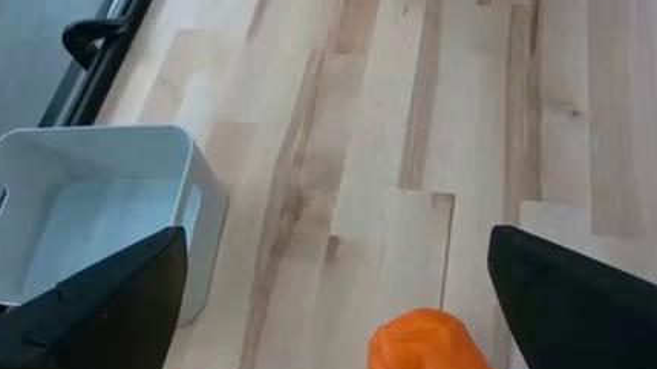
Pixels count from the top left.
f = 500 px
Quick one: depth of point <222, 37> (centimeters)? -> 49.8
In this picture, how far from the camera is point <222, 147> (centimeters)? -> 43.7
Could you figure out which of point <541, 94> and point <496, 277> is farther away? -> point <541, 94>
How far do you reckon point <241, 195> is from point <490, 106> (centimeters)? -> 21.2
